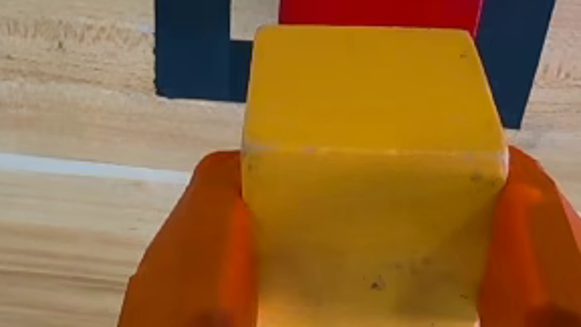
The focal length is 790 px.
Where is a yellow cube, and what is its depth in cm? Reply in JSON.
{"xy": [374, 144], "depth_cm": 12.3}
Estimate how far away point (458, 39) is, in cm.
14.7
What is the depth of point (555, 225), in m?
0.116
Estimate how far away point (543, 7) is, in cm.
19.9
